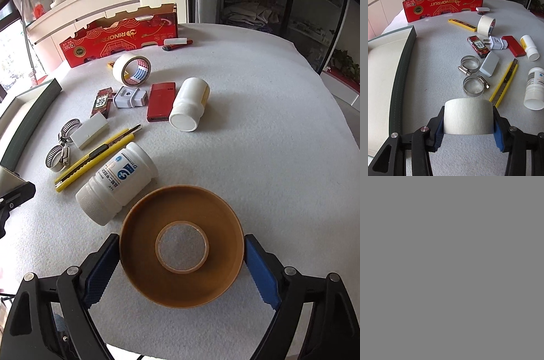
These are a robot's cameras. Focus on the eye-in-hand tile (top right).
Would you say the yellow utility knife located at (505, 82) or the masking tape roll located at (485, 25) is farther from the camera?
The masking tape roll
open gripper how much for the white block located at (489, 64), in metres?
0.025 metres
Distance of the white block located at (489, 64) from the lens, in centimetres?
18.7 centimetres
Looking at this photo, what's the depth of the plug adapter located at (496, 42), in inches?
8.4 inches
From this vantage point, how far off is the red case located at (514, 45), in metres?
0.226 metres
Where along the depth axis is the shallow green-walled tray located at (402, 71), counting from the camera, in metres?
0.162 metres
